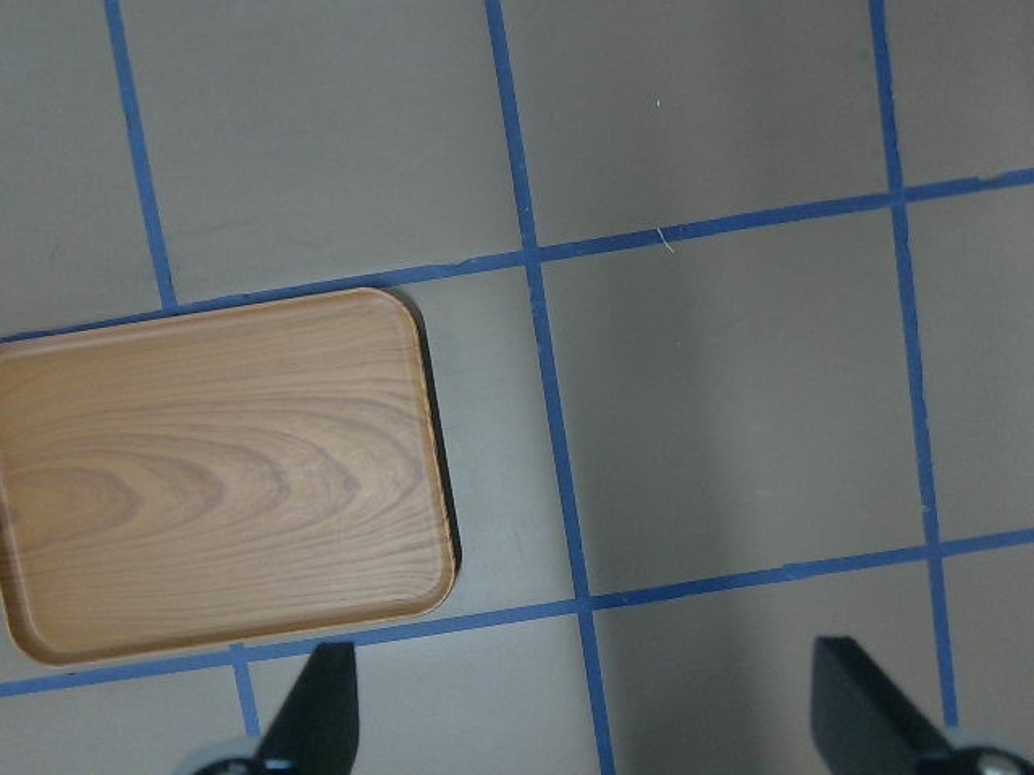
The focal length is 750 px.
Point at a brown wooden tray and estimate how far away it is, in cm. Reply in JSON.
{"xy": [220, 477], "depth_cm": 50.8}
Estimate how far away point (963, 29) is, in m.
0.482
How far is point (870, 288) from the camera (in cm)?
49.7
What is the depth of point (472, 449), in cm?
50.7
